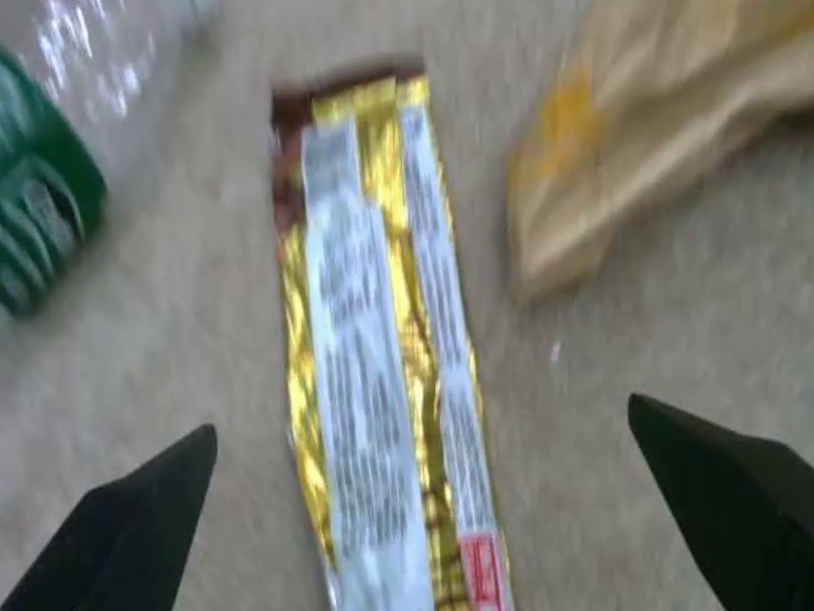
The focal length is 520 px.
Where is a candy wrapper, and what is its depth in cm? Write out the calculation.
Pixel: (384, 399)
Endpoints: (291, 430), (480, 397)
Apparent span = sqrt((480 - 291)^2 + (430 - 397)^2) = 192 px
Physical span ≈ 6.9 cm
Depth = focal length * physical span / apparent span = 520 * 6.9 / 192 = 18.7 cm
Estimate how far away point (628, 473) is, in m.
0.181
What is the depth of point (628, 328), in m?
0.197
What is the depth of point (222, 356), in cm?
20.5
